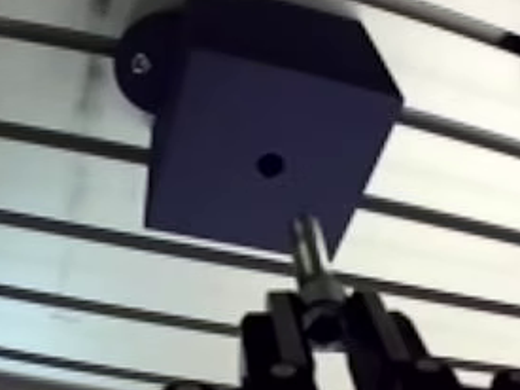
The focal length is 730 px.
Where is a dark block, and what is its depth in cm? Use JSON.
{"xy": [277, 118], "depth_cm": 23.8}
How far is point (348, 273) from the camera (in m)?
0.381
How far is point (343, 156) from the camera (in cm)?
24.8
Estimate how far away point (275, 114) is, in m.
0.238
